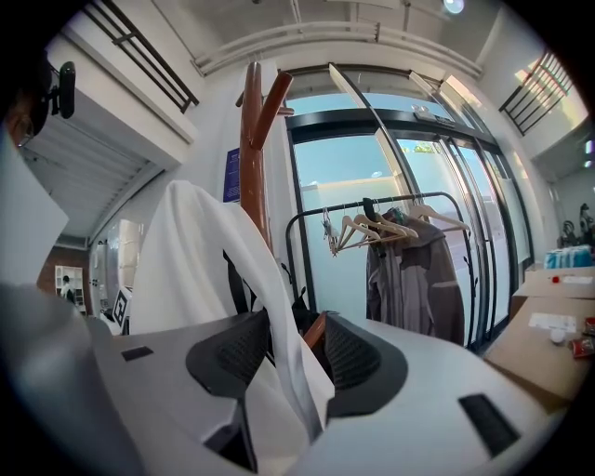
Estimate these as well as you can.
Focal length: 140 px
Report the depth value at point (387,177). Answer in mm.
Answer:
1069 millimeters
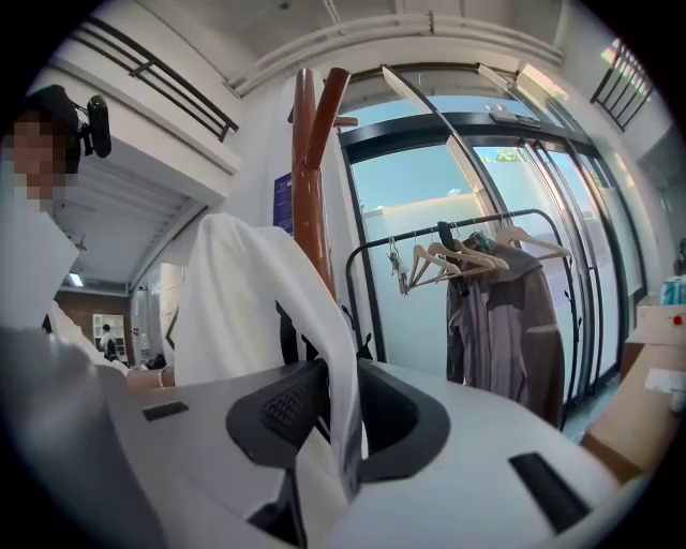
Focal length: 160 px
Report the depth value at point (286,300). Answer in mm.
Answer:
108 millimeters
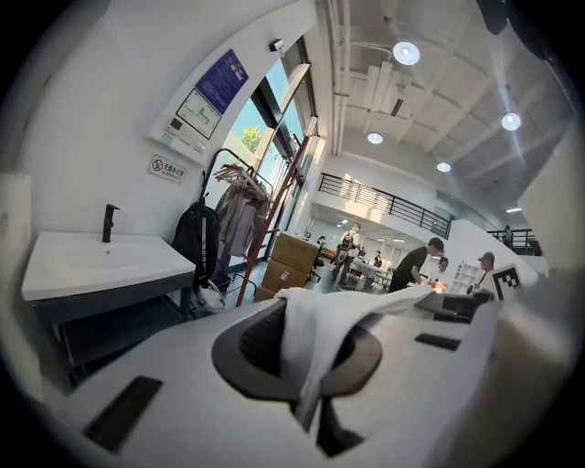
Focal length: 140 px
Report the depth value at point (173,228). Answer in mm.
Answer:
775 millimeters
